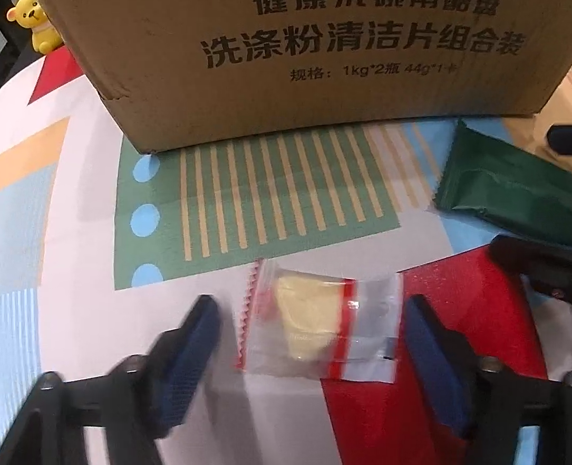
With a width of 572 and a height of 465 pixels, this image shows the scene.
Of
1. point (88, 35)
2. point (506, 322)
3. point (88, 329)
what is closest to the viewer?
point (88, 35)

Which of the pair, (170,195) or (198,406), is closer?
(198,406)

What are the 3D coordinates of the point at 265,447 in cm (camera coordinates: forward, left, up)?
(10.7, 0.9, -8.4)

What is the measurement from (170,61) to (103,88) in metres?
0.033

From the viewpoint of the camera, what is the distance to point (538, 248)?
0.093m

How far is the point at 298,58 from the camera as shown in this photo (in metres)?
0.110

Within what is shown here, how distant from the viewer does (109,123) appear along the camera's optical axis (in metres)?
0.180

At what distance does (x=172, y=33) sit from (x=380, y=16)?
0.240 ft

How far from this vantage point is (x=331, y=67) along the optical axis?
115mm

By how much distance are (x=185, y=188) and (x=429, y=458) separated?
16.2cm

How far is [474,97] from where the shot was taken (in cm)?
13.1

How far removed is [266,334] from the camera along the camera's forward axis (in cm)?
12.2

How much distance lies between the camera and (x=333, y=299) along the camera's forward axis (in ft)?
0.383

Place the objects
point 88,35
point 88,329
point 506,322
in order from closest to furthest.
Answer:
1. point 88,35
2. point 506,322
3. point 88,329

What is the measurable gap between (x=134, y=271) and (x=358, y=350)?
104 millimetres

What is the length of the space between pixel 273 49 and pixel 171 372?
0.110 meters

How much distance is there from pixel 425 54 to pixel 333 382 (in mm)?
134

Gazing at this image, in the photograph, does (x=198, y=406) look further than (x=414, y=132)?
No

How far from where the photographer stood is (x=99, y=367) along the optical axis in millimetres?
125

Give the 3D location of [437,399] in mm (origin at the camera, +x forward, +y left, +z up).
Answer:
(77, -42, -49)

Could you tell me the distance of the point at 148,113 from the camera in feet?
0.415

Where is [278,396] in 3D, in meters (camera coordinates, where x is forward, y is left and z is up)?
(0.114, 0.004, -0.063)
